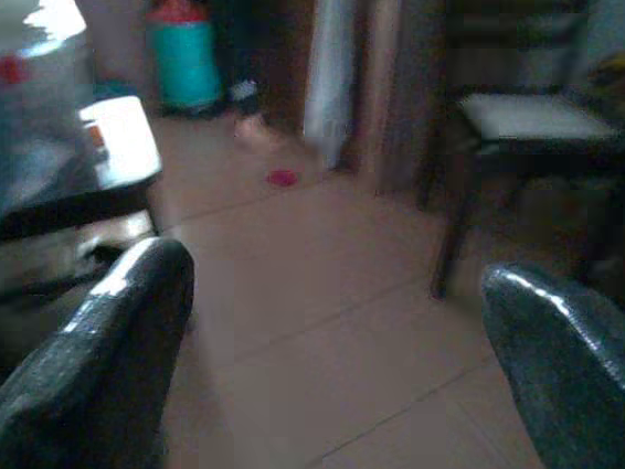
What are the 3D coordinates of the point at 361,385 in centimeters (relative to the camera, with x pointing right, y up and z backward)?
(10.3, -31.9, -94.7)

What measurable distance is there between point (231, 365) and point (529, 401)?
957 millimetres

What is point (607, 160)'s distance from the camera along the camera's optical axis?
93.3 centimetres

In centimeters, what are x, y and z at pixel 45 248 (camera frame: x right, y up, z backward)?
(-53.3, -2.9, -89.0)

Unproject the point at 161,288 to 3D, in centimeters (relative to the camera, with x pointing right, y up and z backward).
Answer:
(-2.7, -1.0, -8.1)

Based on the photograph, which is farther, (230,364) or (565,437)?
(230,364)

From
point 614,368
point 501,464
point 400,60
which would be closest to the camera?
point 614,368

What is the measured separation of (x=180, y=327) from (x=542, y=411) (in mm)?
71

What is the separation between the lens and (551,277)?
8.2 centimetres

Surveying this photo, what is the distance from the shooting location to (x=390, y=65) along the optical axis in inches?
49.49

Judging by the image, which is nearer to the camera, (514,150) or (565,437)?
(565,437)

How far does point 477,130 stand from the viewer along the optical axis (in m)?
0.959

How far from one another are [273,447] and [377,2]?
1131mm

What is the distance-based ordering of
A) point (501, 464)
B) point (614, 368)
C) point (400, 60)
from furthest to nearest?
1. point (400, 60)
2. point (501, 464)
3. point (614, 368)

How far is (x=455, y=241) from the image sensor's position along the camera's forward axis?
1031mm

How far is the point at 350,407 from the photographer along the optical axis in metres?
0.913

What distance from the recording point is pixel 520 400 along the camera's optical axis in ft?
0.275

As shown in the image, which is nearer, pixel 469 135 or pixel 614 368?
pixel 614 368

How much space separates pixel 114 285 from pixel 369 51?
4.511 ft

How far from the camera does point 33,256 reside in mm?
871

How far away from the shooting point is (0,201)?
0.415 m

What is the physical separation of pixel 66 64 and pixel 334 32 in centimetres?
86.7
